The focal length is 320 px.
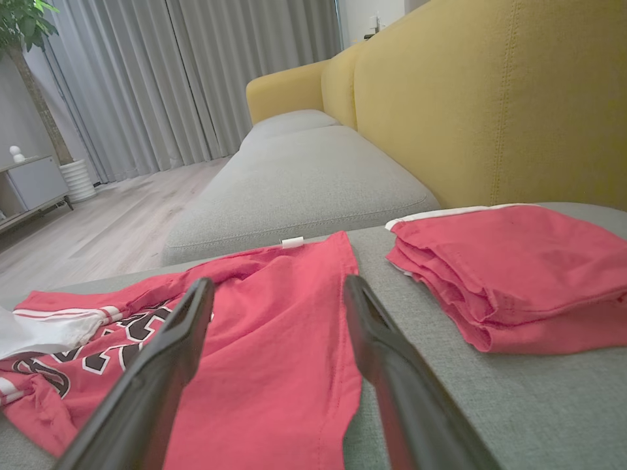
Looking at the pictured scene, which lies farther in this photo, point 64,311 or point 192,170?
point 192,170

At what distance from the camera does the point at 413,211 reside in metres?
0.598

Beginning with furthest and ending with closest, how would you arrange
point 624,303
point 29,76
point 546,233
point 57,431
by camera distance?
point 29,76 > point 546,233 > point 624,303 > point 57,431

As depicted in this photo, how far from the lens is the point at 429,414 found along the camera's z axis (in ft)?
0.219

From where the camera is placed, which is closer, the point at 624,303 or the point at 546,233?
the point at 624,303

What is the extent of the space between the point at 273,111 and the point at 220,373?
2738mm

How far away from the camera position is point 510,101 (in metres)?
0.516

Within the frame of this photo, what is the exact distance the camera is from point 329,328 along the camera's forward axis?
0.237 m

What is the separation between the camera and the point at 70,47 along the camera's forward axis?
9.904 feet

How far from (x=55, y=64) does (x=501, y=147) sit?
13.630 feet

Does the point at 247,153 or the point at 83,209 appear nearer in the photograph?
the point at 247,153

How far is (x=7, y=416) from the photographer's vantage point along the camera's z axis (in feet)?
0.656

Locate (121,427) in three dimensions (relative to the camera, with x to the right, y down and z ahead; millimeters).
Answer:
(-36, 36, 54)

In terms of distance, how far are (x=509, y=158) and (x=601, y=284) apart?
1.239ft

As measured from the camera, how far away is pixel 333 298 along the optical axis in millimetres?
267

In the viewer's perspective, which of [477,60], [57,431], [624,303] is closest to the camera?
[57,431]

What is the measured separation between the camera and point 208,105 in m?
3.357

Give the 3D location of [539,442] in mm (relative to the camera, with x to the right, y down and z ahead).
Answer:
(116, 106, 167)

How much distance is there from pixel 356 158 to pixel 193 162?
3.114m

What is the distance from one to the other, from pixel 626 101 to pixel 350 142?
66.9 cm

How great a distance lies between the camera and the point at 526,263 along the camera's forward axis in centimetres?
25.1

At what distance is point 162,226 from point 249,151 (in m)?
0.832

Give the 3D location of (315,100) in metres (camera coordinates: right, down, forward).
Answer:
(0.005, -1.046, 2.628)
